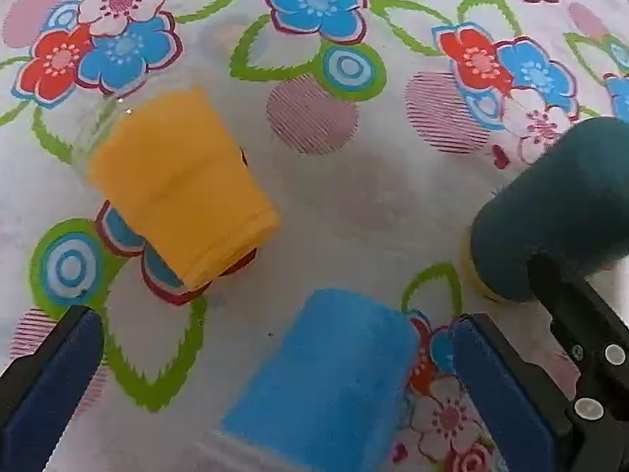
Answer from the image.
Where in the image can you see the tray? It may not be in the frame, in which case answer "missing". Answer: missing
